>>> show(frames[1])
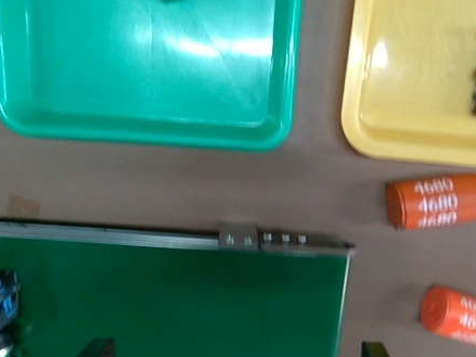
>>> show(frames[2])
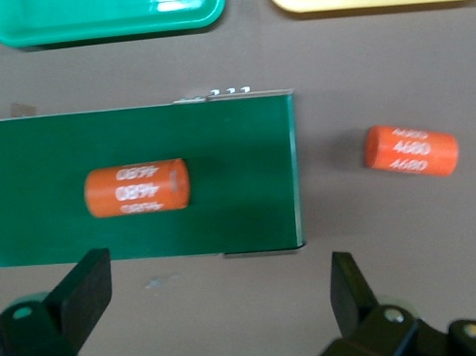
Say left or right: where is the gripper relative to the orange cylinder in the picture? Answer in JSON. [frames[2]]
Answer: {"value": "right"}
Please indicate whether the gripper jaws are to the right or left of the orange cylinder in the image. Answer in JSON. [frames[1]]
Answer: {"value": "left"}
